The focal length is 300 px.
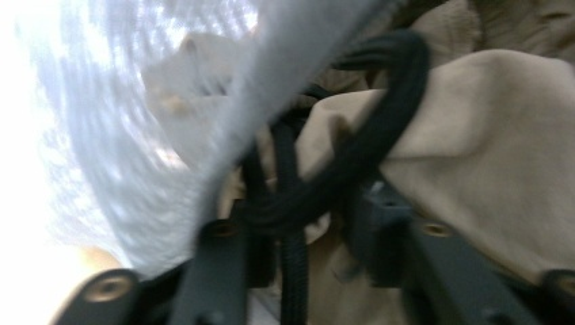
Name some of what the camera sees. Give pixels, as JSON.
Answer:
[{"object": "black cord", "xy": [366, 148]}, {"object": "beige garment", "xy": [488, 136]}, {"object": "mesh bag", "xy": [136, 136]}]

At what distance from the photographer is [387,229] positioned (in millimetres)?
75
